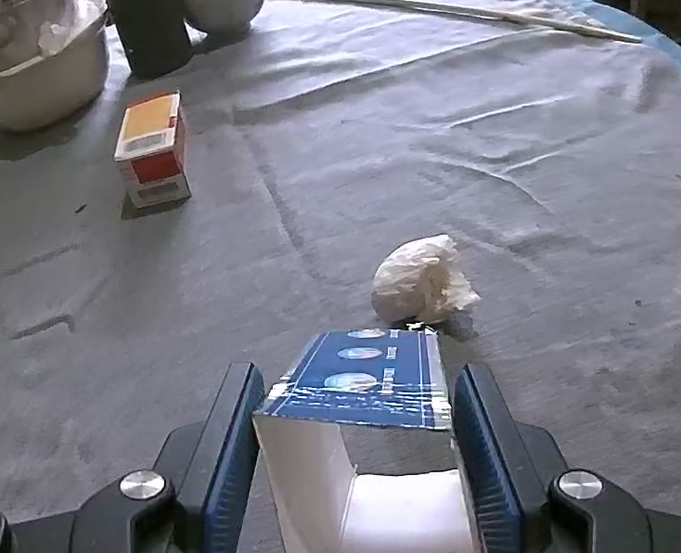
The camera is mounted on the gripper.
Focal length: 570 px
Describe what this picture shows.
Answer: A gripper holds an open blue and white box over a grey cloth, with a crumpled pale wad just beyond it, a small red, orange and white box farther off, and bowls, a dark container and a long stick at the back.
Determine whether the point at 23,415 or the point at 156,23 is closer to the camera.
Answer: The point at 23,415 is the nearer one.
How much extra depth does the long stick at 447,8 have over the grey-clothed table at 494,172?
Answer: The long stick at 447,8 is 0.204 m farther back.
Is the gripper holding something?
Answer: Yes, there is an open box between its jaws.
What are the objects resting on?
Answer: A wrinkled grey cloth
